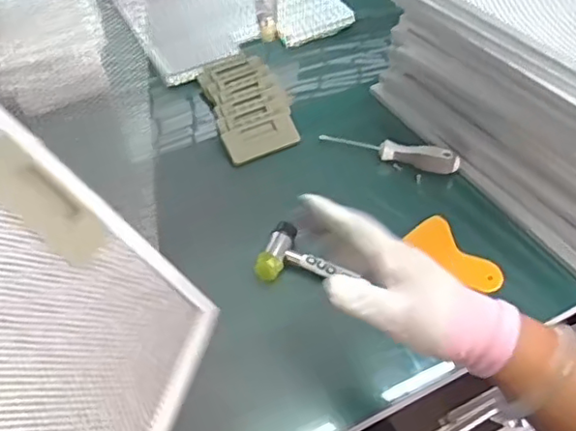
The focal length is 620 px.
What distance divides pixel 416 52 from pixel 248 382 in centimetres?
40.3

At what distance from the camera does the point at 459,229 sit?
76.5 centimetres

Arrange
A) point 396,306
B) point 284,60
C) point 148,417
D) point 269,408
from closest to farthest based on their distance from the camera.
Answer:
point 148,417
point 396,306
point 269,408
point 284,60

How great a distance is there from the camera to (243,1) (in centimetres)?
86.8

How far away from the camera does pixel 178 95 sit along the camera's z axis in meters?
0.77

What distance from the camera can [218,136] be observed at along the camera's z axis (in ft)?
2.33

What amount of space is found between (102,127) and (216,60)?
0.540 ft

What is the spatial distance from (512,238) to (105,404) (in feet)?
1.64

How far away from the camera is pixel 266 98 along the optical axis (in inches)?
29.23

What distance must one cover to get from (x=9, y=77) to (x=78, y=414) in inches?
14.93

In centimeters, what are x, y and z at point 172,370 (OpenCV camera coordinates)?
(-7.2, 9.8, 38.7)

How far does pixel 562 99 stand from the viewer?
53.6cm

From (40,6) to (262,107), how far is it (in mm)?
261

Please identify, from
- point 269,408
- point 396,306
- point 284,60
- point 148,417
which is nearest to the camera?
point 148,417

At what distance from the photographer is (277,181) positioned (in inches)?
28.36

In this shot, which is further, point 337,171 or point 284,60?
point 284,60

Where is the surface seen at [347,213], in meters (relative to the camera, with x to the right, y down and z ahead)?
(0.042, -0.002, 0.446)

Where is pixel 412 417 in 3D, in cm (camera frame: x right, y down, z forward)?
(15.2, 24.6, 75.3)

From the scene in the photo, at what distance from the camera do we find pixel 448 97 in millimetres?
679

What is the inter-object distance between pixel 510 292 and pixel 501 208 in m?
0.12

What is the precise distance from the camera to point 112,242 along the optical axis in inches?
15.44

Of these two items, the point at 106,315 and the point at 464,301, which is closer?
the point at 106,315

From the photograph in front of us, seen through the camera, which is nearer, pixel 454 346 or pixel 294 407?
pixel 454 346
